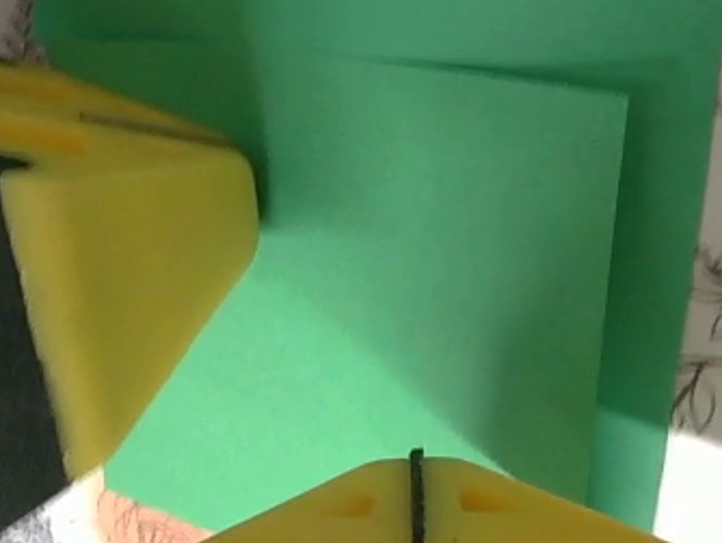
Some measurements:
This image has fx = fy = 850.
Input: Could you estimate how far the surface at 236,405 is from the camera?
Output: around 14 cm
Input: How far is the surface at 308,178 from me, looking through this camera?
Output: around 11 cm
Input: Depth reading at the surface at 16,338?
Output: around 8 cm
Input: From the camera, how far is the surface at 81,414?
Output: around 9 cm
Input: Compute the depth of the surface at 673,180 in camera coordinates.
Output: around 9 cm
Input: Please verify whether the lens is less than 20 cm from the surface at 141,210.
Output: yes
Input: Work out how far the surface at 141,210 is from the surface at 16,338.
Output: around 2 cm
